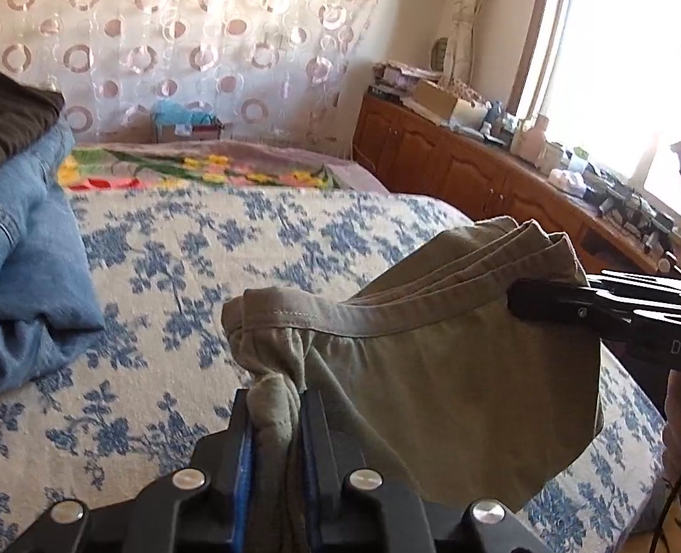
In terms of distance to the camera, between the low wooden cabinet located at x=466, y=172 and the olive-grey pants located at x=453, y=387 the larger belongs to the low wooden cabinet.
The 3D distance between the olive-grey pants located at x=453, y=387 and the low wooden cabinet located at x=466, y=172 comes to 1.66 m.
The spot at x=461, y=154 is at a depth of 1.67 m.
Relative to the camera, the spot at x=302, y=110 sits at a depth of 2.07 m.
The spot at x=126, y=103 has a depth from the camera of 1.63 m.
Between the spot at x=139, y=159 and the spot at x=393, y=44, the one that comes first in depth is the spot at x=139, y=159.
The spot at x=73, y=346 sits 0.19 m from the camera.
